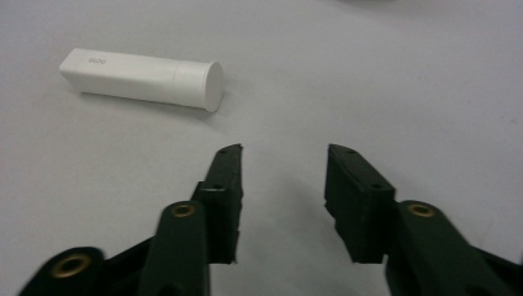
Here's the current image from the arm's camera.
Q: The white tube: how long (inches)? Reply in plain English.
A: I'd guess 4 inches.
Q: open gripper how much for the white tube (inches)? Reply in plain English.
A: Maybe 1 inch.
